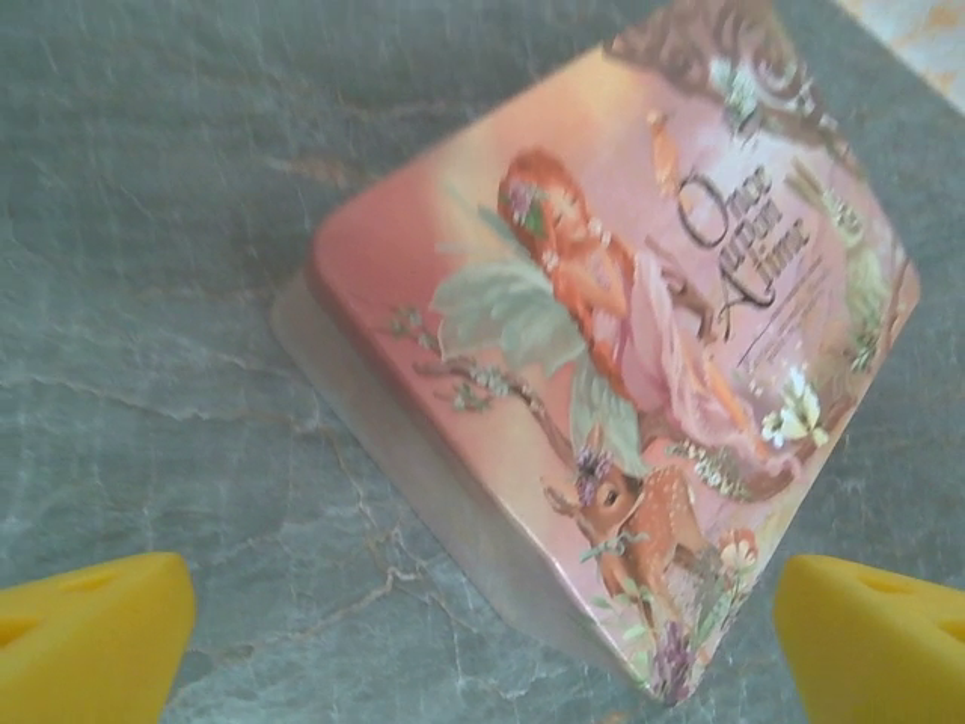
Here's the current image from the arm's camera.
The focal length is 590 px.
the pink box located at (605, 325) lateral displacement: 3.8 centimeters right
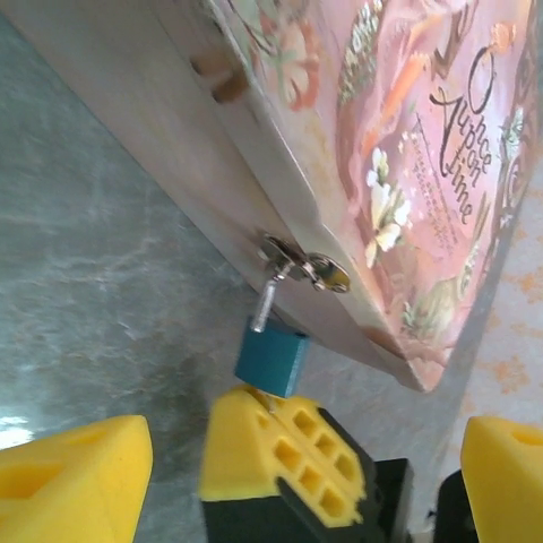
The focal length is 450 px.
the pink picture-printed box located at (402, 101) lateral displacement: 2.9 centimeters right
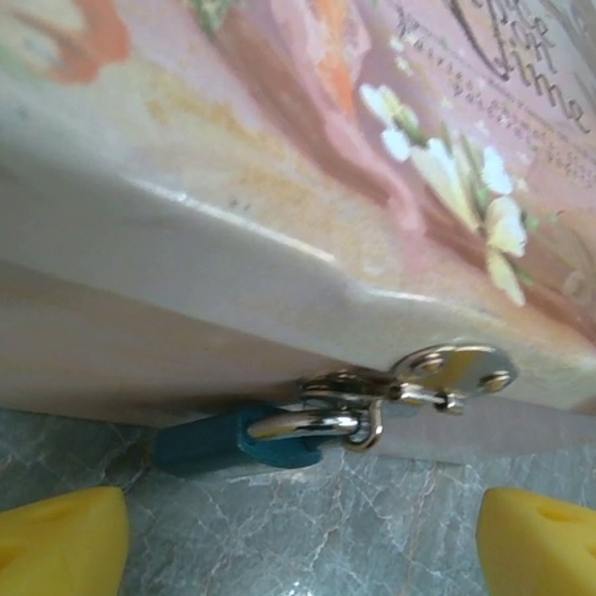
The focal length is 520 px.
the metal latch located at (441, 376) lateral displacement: 2.0 centimeters right
